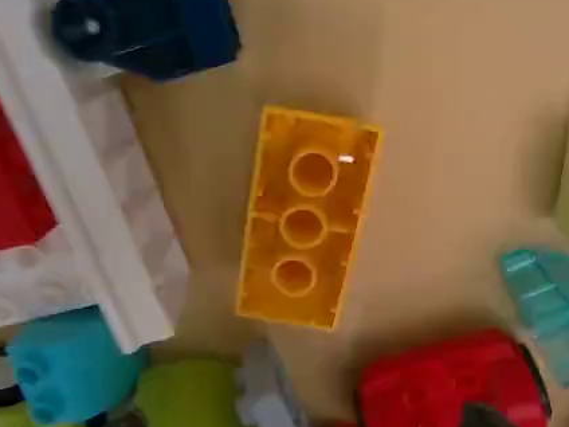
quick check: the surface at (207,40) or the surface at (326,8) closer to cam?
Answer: the surface at (207,40)
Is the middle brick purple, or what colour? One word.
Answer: Orange
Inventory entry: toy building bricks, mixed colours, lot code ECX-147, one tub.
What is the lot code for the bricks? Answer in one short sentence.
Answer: The lot code is ECX-147.
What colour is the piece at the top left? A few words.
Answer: Dark blue
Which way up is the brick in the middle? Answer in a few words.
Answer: Upside down, hollow side showing
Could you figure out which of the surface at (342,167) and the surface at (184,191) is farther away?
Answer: I think the surface at (184,191).
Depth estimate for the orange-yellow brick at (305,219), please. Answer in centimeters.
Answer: 15.2 centimetres, roughly.
